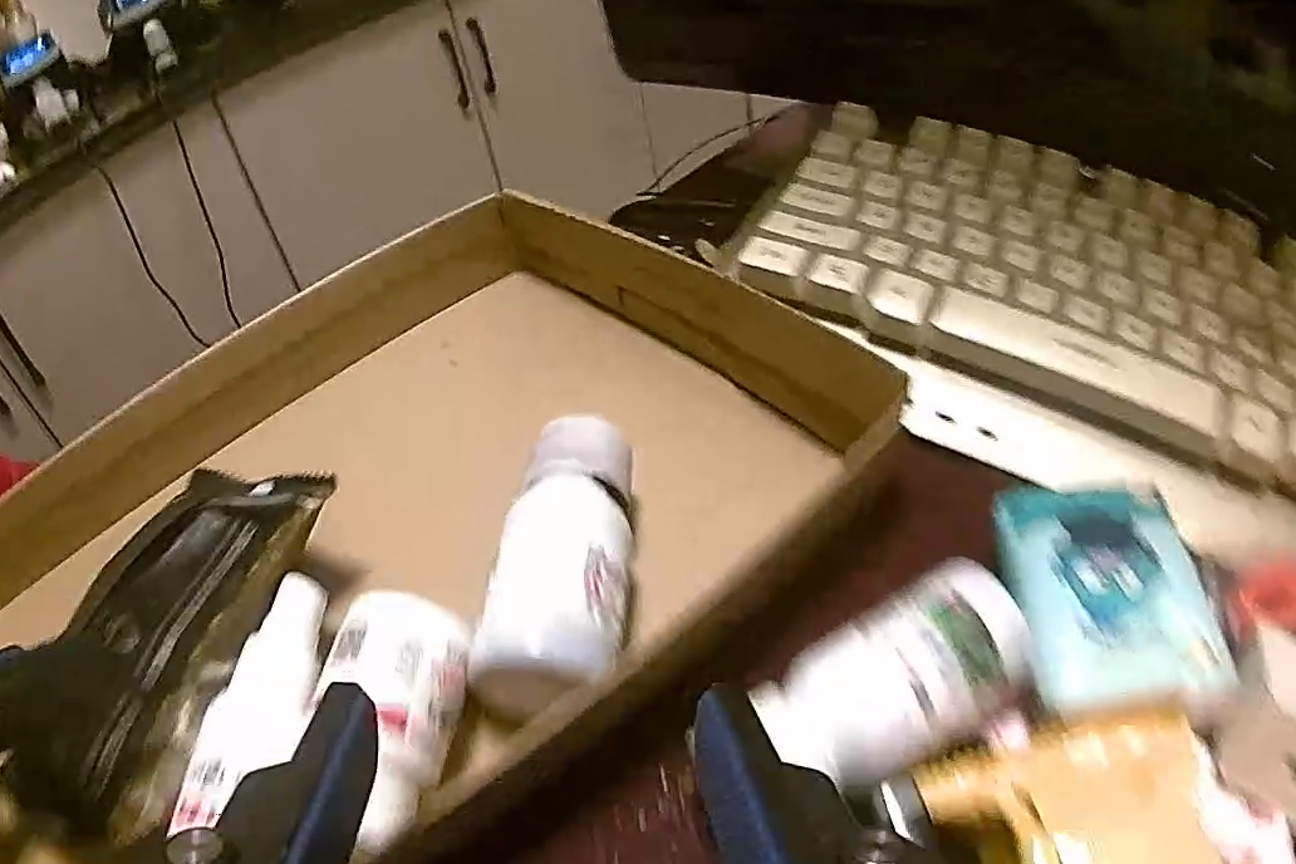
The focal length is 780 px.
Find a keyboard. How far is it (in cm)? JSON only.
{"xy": [1112, 294], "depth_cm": 20.3}
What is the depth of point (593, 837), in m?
0.167
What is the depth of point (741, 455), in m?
0.235
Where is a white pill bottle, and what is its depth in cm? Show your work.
Position in the image: (554, 612)
Endpoints: (497, 553), (628, 588)
Apparent size = √((628 - 497)² + (588 - 553)²) = 136 px
True size ≈ 3.2 cm
Distance from the camera = focal length × true size / apparent size = 780 × 3.2 / 136 = 18.4 cm
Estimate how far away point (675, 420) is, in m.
0.252
